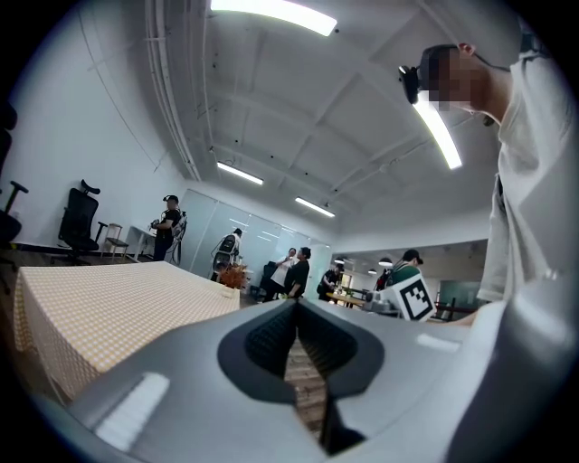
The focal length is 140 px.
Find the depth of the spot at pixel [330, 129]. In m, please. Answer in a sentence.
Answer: Looking through the camera, the spot at pixel [330, 129] is about 2.268 meters away.
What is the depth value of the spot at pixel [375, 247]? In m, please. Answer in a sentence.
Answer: The estimated depth of the spot at pixel [375, 247] from the camera is 3.355 meters.
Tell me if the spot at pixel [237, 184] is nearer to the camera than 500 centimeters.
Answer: yes
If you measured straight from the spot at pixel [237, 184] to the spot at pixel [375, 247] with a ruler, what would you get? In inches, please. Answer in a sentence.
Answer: In the real scene, the spot at pixel [237, 184] and the spot at pixel [375, 247] are separated by 175.1 inches, point to point.
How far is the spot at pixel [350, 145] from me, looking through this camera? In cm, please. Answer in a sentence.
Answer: The camera is separated from the spot at pixel [350, 145] by 243.4 centimeters.
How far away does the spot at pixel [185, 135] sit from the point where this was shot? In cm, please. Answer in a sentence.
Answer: The distance between the lens and the spot at pixel [185, 135] is 230.0 centimeters.
